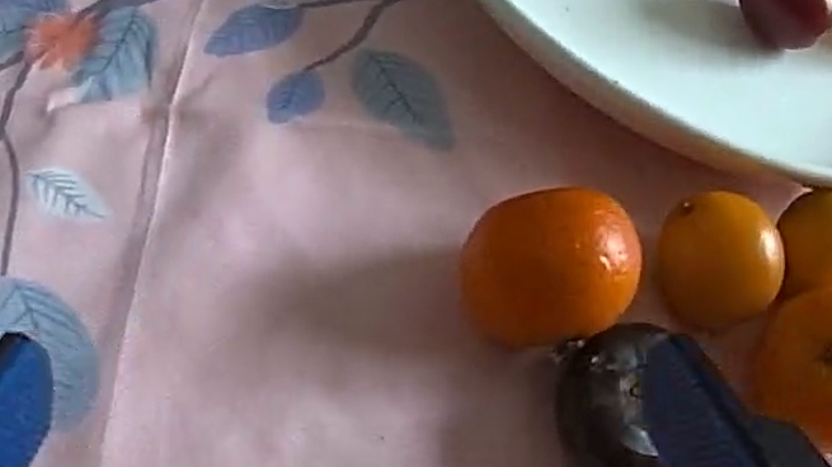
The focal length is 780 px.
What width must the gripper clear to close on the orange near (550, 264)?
44 millimetres
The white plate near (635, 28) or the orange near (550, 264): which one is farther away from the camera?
the white plate
